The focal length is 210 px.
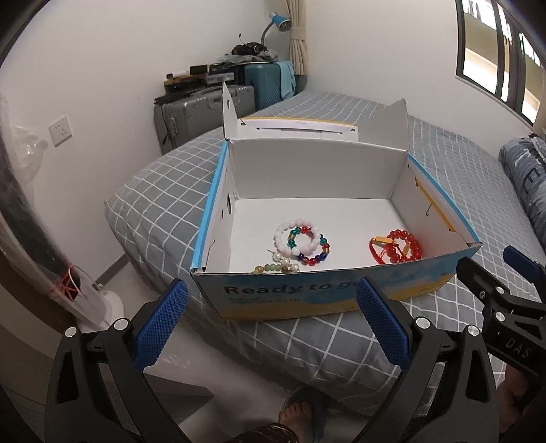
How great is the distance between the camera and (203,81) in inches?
30.06

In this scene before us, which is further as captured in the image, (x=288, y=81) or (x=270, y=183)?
(x=288, y=81)

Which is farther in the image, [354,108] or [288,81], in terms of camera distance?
[288,81]

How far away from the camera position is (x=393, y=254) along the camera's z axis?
0.961 ft

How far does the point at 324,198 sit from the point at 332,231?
0.274ft

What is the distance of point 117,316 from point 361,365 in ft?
3.088

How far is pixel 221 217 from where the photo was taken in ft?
0.811

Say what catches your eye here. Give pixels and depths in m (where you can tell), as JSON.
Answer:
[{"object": "multicoloured bead bracelet", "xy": [317, 254]}, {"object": "open cardboard box", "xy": [321, 300], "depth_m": 0.195}, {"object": "white bead bracelet", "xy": [290, 237]}]

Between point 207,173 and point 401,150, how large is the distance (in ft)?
1.343

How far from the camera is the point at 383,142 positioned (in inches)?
16.13

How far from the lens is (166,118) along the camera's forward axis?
2.267ft

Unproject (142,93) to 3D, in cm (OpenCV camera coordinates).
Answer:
(-55.0, -55.8, 64.2)

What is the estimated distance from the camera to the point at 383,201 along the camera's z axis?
395 mm

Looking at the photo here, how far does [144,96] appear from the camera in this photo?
0.657m

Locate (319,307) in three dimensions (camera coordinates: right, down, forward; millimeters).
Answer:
(53, 92, 213)

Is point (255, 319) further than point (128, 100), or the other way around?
point (128, 100)

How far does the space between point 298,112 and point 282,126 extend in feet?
1.517

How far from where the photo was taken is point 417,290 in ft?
0.727
